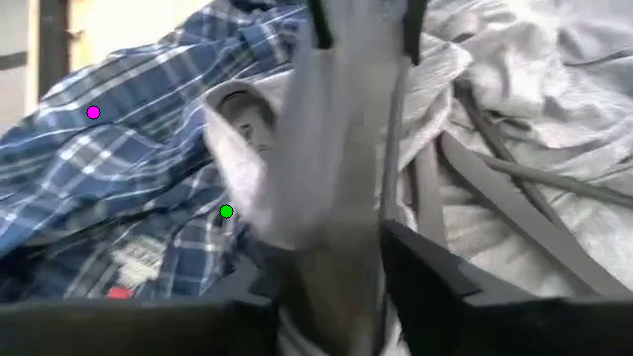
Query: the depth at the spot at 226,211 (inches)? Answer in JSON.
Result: {"answer_in": 10.6}
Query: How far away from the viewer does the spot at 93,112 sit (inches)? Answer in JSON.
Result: {"answer_in": 11.0}
